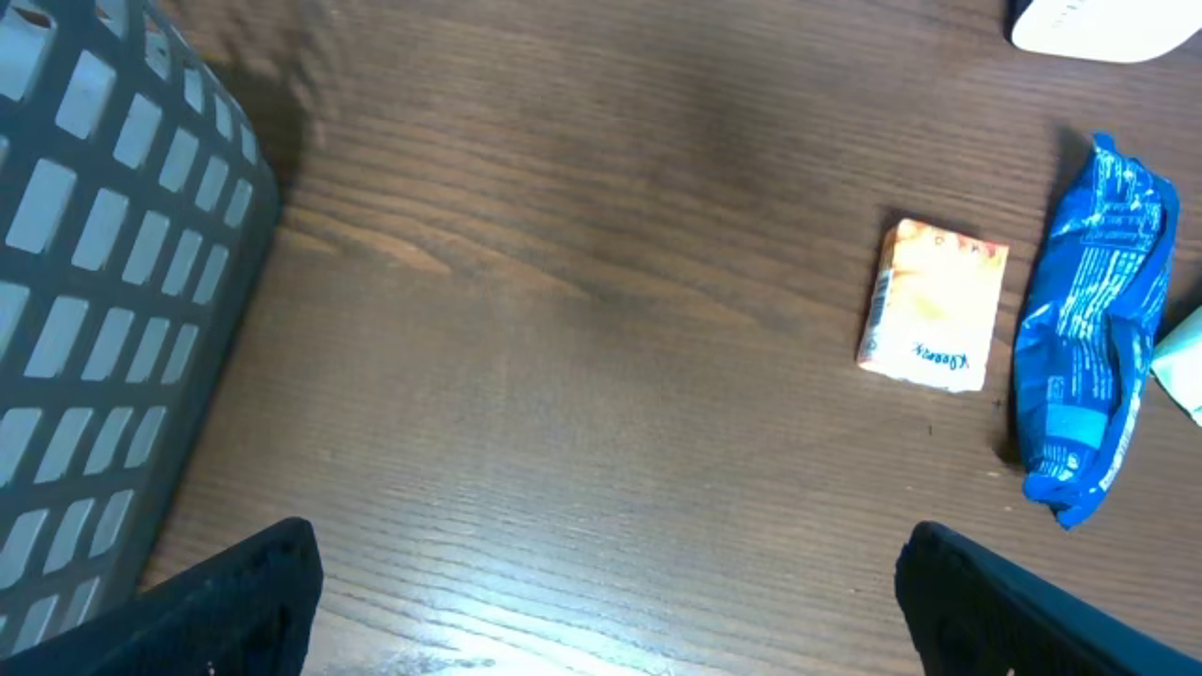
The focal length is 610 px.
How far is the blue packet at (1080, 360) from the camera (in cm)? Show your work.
True size ≈ 17.4 cm
Opposite edges: (1045, 501), (1131, 159)
Apparent size = √((1131 − 1045)² + (501 − 159)²) = 353 px
Distance = focal length × true size / apparent size = 610 × 17.4 / 353 = 30.1 cm
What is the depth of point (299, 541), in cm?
9.6
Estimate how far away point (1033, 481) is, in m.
0.29
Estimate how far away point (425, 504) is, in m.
0.31
